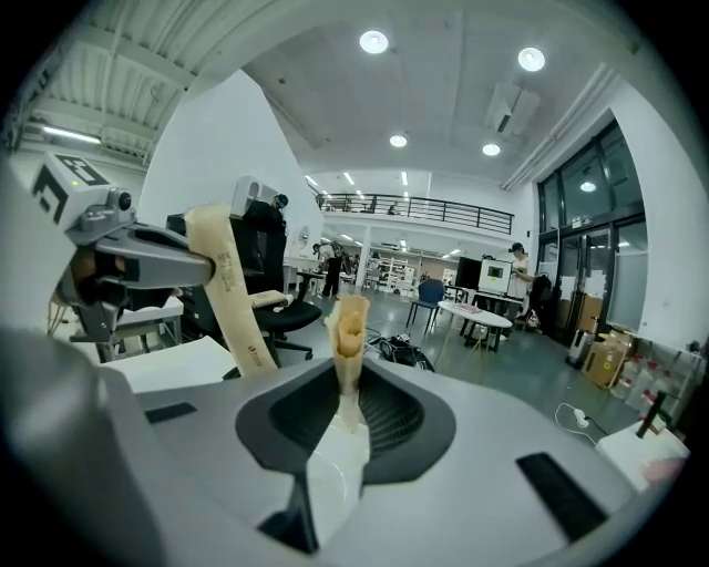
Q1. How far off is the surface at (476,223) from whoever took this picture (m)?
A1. 4.75

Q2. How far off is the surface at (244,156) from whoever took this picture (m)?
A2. 2.01

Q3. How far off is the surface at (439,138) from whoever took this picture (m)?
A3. 4.28

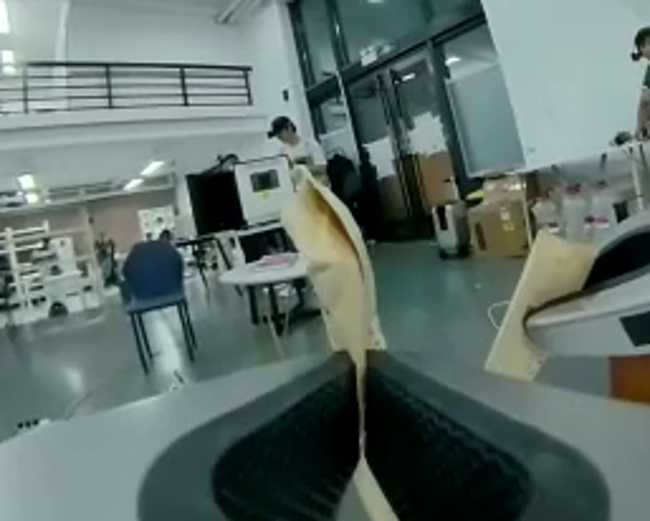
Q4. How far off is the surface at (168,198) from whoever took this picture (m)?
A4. 6.48

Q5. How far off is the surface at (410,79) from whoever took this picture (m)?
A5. 4.46

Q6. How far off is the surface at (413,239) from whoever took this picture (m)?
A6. 5.13

